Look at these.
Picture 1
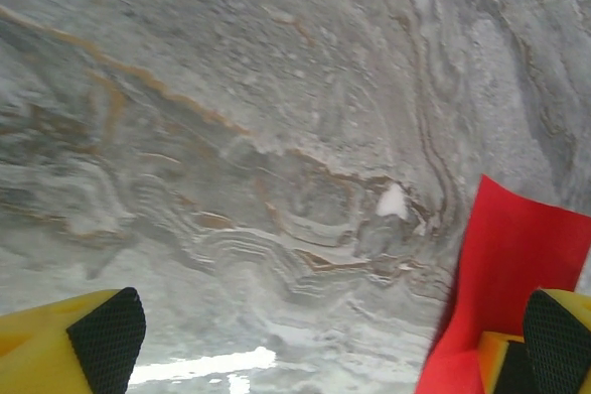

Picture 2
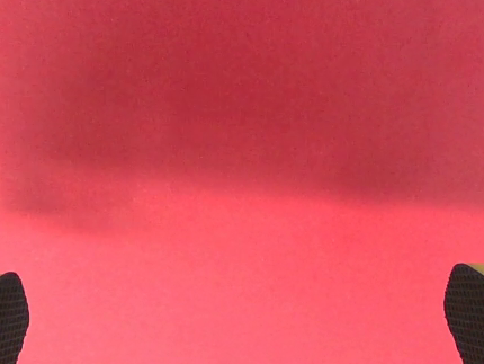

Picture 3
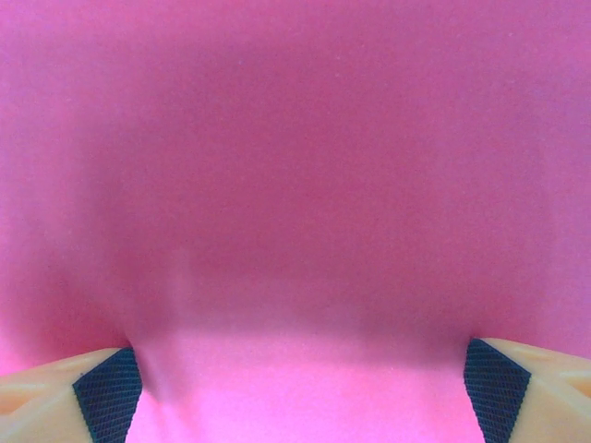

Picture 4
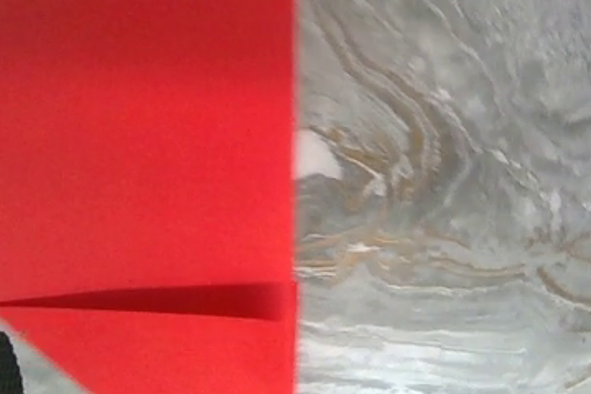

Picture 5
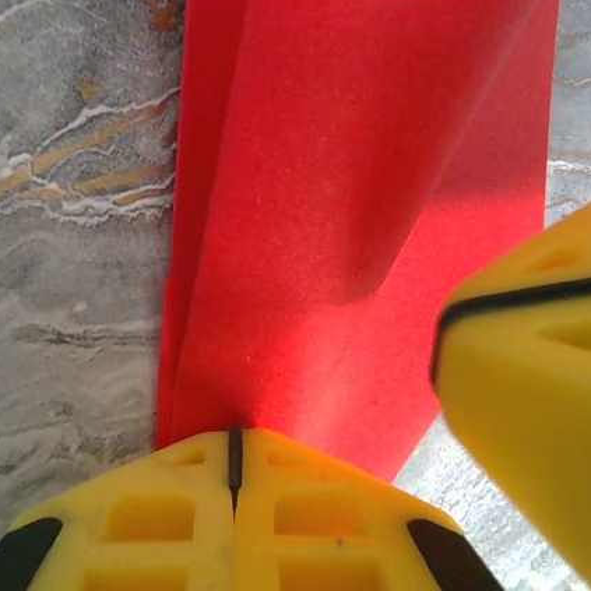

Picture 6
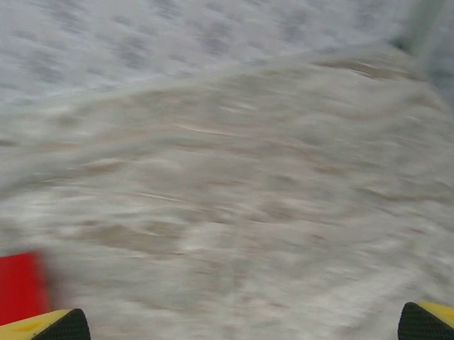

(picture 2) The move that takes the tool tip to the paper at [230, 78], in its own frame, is 0 cm to the left, 4 cm up and 4 cm forward.
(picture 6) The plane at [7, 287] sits 30 cm from the gripper's fingertips.
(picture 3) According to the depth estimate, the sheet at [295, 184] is 8 cm from the camera.
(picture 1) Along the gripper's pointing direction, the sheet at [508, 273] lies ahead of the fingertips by 15 cm.
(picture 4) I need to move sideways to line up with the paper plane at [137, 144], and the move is 6 cm to the left.
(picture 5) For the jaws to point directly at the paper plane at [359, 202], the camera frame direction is up.
